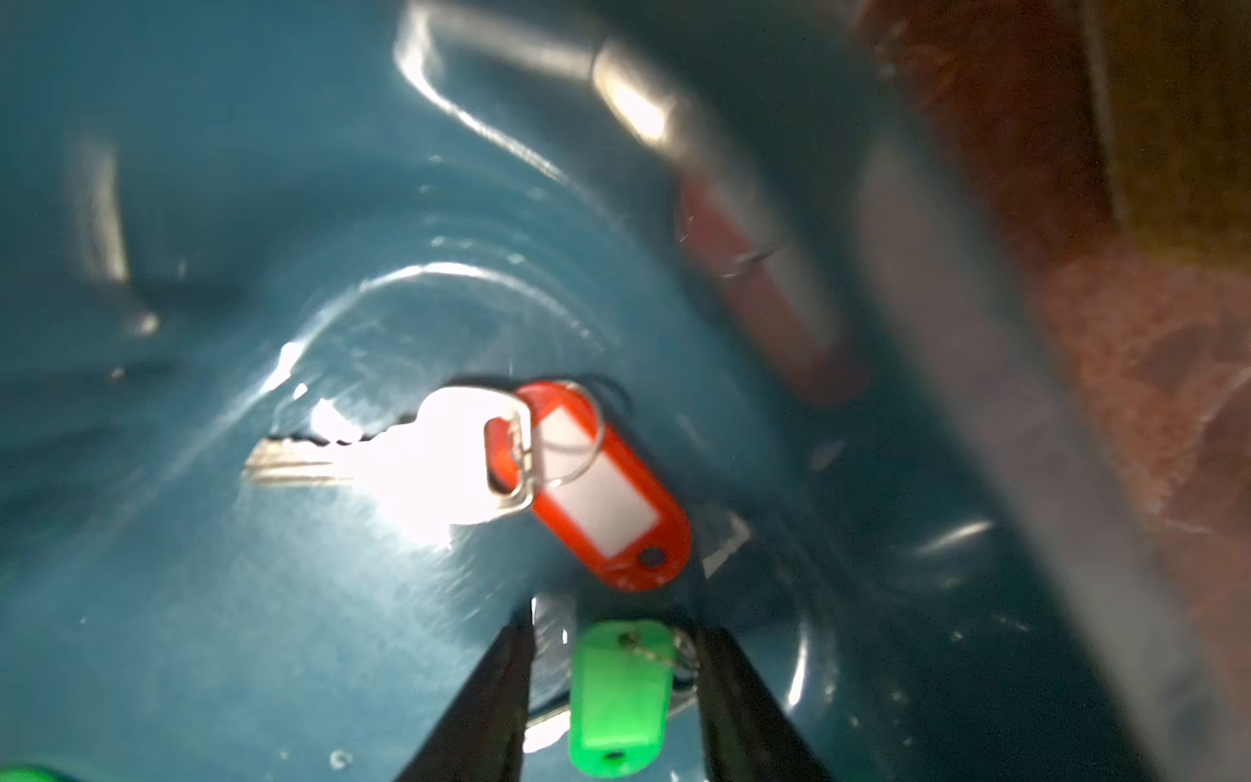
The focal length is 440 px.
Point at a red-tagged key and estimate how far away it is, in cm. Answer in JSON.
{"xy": [614, 514], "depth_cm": 8.7}
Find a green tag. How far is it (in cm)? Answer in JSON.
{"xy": [627, 653], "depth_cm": 9.4}
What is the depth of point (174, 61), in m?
0.07
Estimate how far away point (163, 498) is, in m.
0.08
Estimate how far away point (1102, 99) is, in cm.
8.0
